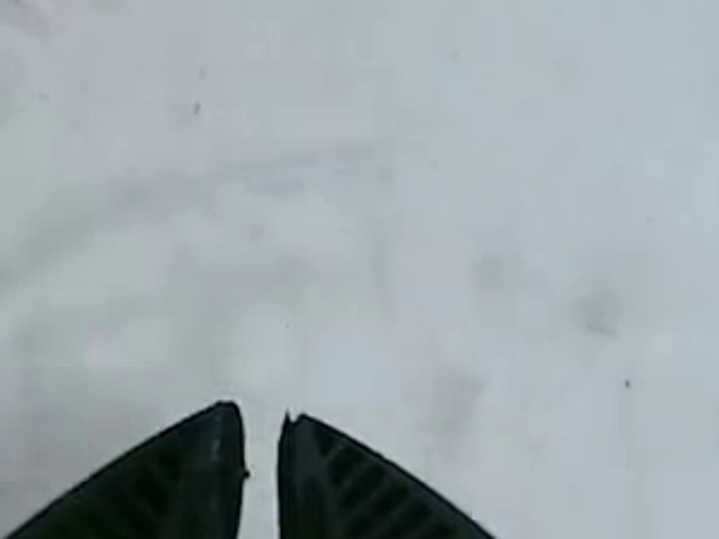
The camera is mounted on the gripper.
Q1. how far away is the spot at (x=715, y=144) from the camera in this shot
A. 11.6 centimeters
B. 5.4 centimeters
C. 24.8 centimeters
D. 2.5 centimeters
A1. C

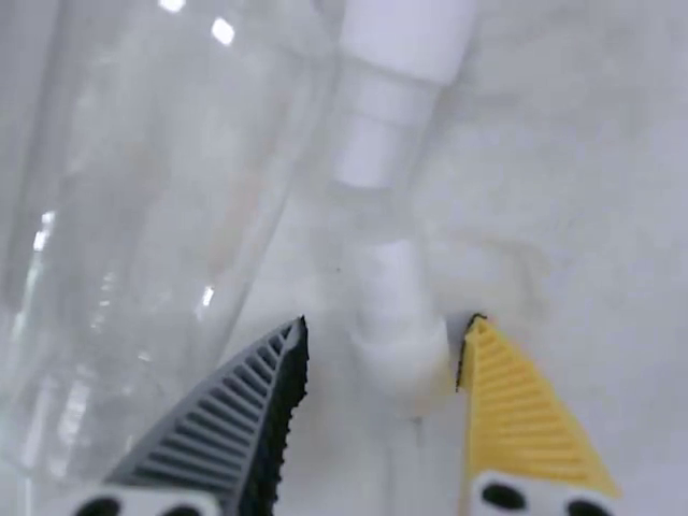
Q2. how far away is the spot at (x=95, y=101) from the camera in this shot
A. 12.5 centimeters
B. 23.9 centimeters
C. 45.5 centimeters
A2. A

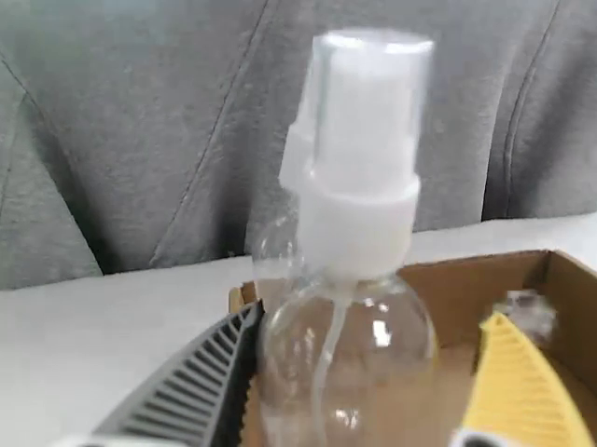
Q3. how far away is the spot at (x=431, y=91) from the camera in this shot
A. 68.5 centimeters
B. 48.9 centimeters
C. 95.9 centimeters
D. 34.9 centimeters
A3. D

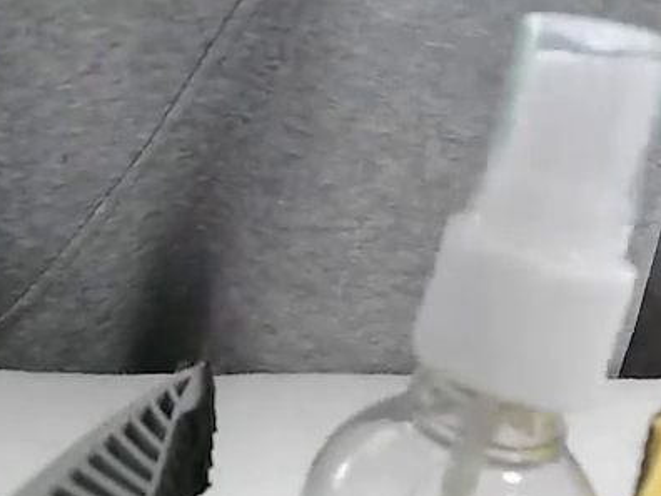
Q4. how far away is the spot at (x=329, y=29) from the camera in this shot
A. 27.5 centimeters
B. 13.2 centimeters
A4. A

